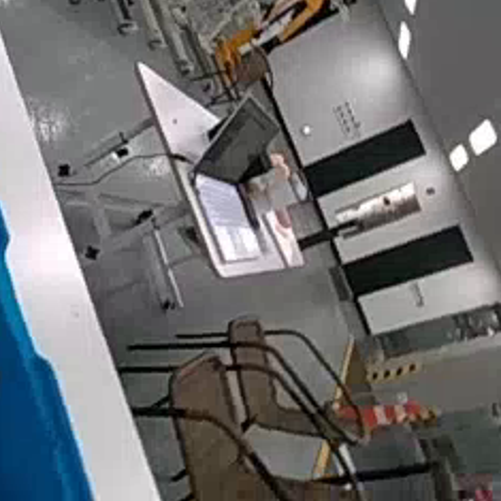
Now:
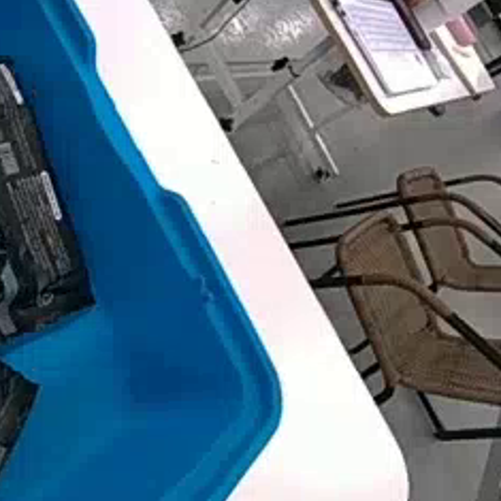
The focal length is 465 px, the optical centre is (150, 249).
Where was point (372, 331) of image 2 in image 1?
[189, 462]
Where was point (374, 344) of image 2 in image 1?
[190, 475]
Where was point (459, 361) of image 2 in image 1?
[258, 497]
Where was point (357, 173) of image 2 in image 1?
[197, 309]
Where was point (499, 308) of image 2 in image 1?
[298, 447]
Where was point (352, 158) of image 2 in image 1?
[195, 296]
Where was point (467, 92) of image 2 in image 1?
[283, 265]
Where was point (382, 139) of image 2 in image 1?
[222, 282]
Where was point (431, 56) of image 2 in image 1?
[259, 233]
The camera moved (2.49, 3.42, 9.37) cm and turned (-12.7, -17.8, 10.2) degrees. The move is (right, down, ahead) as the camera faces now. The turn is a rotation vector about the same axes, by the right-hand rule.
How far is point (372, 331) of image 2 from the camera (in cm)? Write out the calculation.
In image 1: (189, 462)
Lens distortion: small
With the camera's turn undone = (189, 462) rotated by (12.7, 17.8, -10.2) degrees = (364, 336)
Disparity in x = 364 - 372 = -8 px, too small to triangulate
Depth by eye ≈ 109.5 cm
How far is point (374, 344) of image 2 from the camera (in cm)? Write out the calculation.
In image 1: (190, 475)
Lens distortion: small
With the camera's turn undone = (190, 475) rotated by (12.7, 17.8, -10.2) degrees = (367, 349)
Disparity in x = 367 - 374 = -7 px, too small to triangulate
Depth by eye ≈ 110.8 cm
